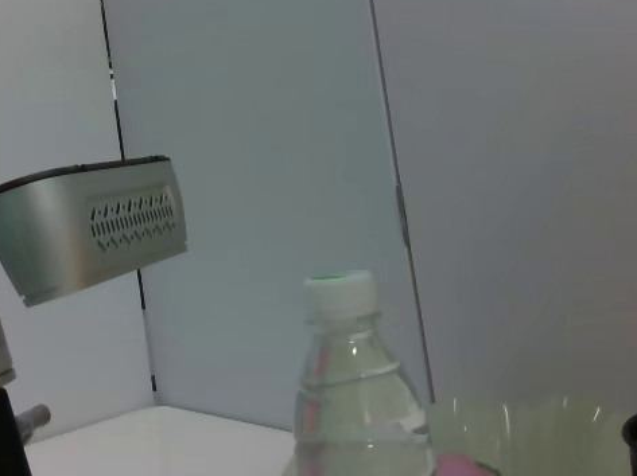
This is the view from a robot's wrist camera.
Estimate the distance between the camera and the bottle cap at (345, 295). Roughly is fine. Answer in a sentence.

The estimated depth of the bottle cap at (345, 295) from the camera is 35 centimetres.

How far does the bottle cap at (345, 295) extend at its longest? Roughly is fine. Answer in a sentence.

Measured end to end, the bottle cap at (345, 295) is approximately 3 centimetres.

To grasp the bottle cap at (345, 295), what opening width is needed? Roughly is fine. Answer in a sentence.

The bottle cap at (345, 295) is approximately 2 centimetres in width.

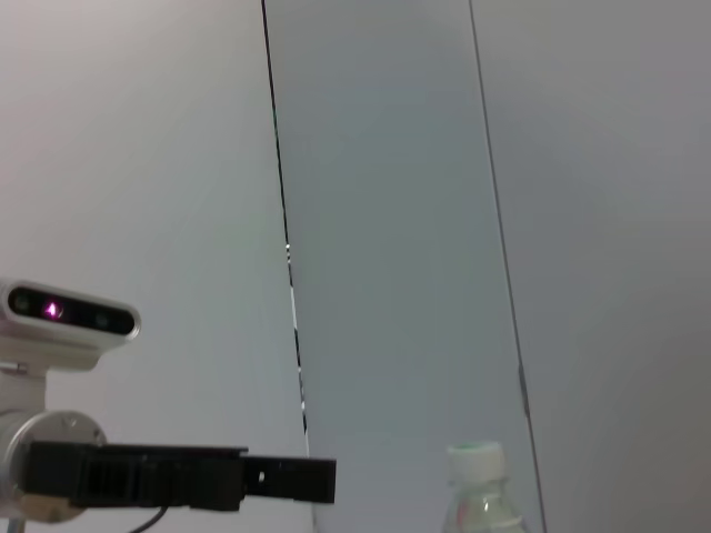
Estimate the distance between the camera and the bottle cap at (478, 463). Roughly is fine. Answer in a sentence.

The estimated depth of the bottle cap at (478, 463) from the camera is 36 centimetres.

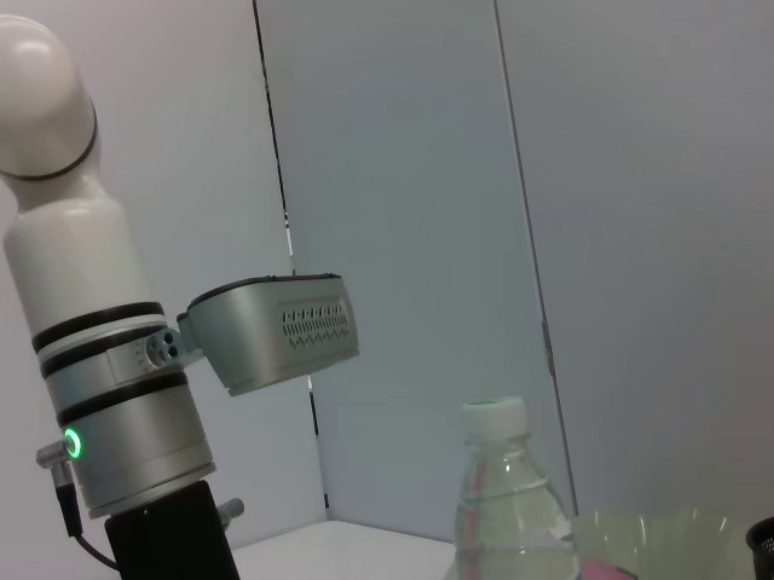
Estimate the distance between the camera and the bottle cap at (496, 419). Roughly is fine. Answer in a sentence.

The estimated depth of the bottle cap at (496, 419) from the camera is 35 centimetres.

